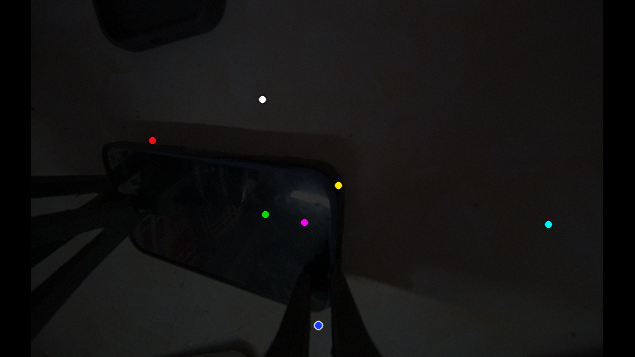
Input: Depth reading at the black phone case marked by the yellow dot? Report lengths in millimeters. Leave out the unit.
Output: 79
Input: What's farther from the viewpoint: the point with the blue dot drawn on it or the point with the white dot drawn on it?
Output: point with the blue dot drawn on it
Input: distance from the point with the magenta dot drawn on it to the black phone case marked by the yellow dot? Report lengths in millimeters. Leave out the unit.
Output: 20
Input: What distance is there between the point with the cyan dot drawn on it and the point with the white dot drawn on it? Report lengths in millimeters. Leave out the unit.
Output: 105
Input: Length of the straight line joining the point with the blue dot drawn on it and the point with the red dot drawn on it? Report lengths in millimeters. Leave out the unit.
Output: 125
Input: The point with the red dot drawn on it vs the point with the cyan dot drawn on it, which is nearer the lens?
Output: point with the cyan dot drawn on it
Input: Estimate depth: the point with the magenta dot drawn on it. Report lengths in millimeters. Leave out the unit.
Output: 82
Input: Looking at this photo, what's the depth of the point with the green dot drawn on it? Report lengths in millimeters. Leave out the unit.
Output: 87
